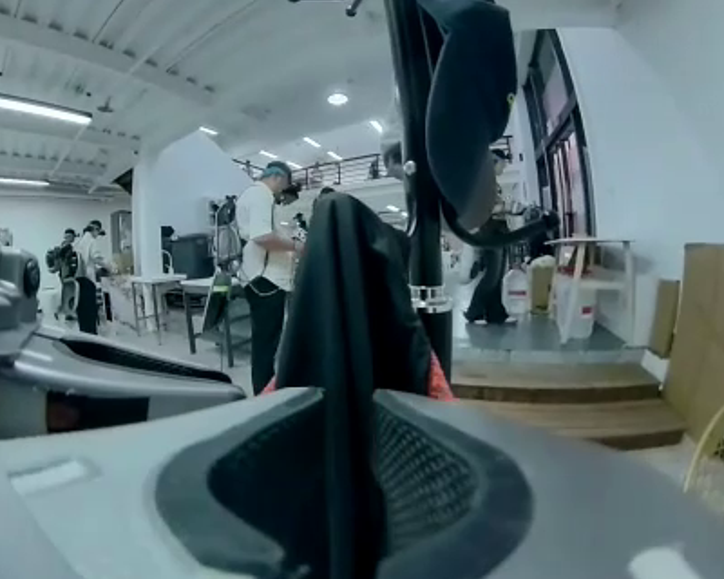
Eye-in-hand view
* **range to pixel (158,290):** 291 centimeters
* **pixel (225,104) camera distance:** 238 centimeters
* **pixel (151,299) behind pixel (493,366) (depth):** 124 centimeters
